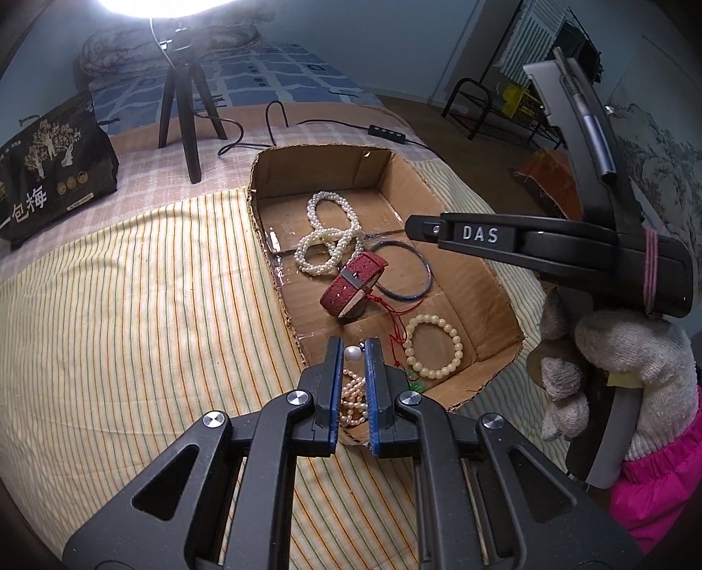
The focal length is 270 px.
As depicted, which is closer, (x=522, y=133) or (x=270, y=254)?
(x=270, y=254)

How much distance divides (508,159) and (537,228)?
1.99 meters

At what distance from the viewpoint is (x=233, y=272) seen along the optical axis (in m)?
0.23

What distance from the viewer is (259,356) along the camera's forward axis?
0.19m

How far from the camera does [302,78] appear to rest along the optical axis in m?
0.63

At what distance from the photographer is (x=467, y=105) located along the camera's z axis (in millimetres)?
1852

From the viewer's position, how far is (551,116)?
7.3cm

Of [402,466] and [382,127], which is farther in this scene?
[382,127]

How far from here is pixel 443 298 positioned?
263 millimetres

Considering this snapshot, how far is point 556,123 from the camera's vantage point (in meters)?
0.07

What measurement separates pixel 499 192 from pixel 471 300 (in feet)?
4.04

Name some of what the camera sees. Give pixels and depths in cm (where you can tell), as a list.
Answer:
- dark bangle [416,285]
- tripod [185,101]: 22.3 cm
- cream bead bracelet [433,345]
- black printed bag [47,167]
- single pearl [352,353]
- red woven band [352,285]

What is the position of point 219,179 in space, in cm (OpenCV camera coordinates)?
(-16.3, -12.0, 29.0)

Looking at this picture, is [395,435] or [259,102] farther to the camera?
[259,102]

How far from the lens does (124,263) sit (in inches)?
7.71

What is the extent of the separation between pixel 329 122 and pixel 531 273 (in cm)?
42.7

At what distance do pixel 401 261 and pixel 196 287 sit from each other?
20.2 cm

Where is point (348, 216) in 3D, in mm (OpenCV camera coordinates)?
(-3, -64, 283)
